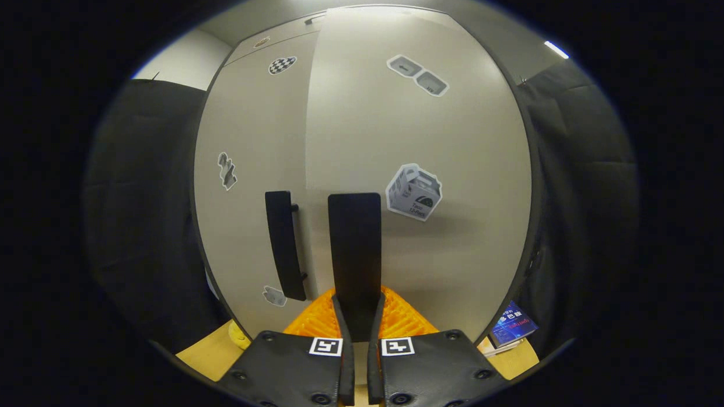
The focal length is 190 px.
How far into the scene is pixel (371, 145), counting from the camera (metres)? Roughly 0.148 m from the viewpoint.
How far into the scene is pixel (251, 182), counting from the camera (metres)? Roughly 0.208 m from the viewpoint.
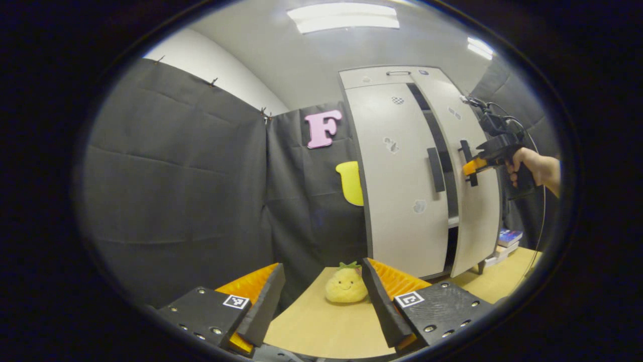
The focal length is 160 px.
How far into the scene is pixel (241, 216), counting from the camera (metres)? Roughly 0.953 m from the viewpoint.
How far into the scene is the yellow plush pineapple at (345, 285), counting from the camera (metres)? Roughly 0.636 m from the viewpoint.
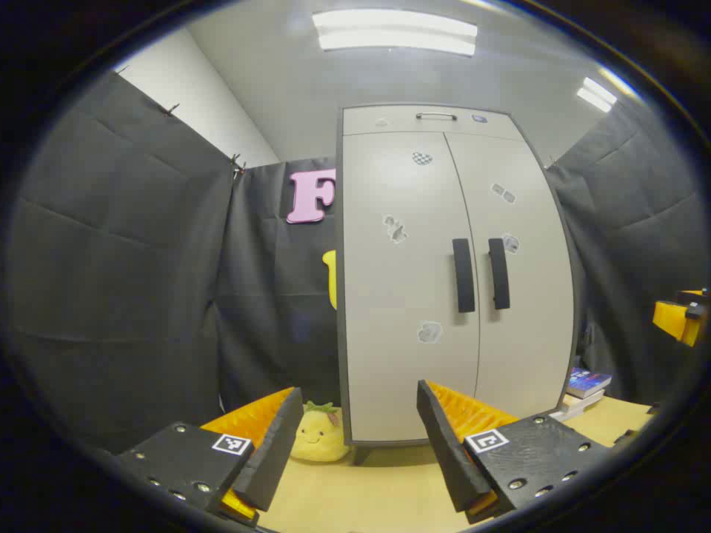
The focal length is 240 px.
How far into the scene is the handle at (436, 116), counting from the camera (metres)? Roughly 0.603 m from the viewpoint.
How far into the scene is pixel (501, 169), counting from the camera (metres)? Roughly 0.544 m from the viewpoint.
